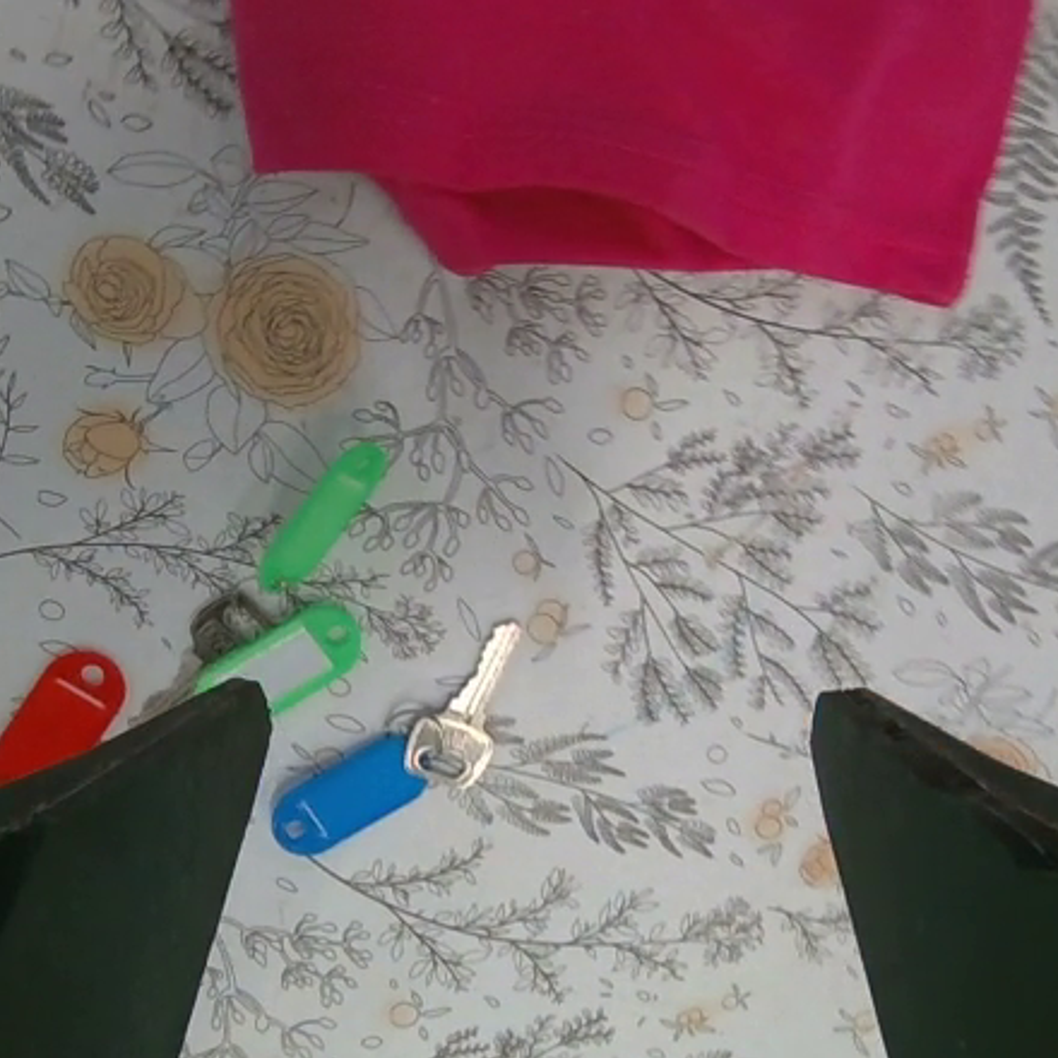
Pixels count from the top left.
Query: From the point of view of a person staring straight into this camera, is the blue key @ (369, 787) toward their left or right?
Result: Right.
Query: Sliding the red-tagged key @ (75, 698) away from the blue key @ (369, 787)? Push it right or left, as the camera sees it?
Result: Left.
